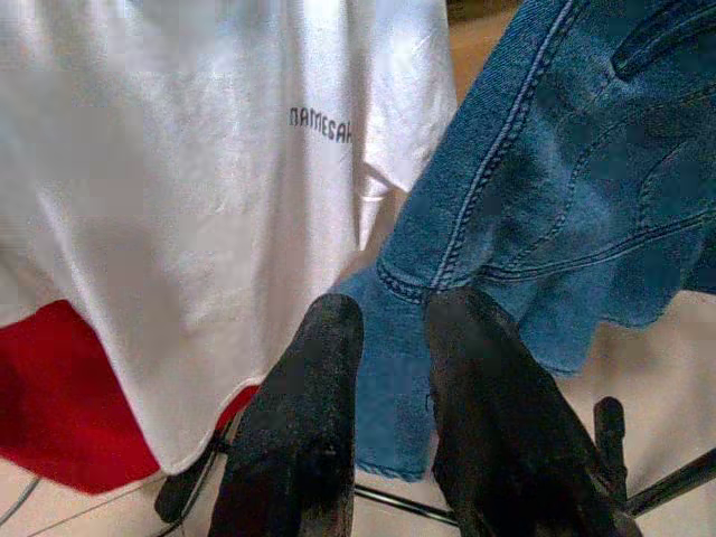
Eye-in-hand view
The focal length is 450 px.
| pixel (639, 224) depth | 0.196 m |
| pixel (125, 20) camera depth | 0.296 m |
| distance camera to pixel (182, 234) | 0.388 m |
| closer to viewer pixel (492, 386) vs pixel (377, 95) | pixel (492, 386) |
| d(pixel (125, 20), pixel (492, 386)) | 0.336 m |
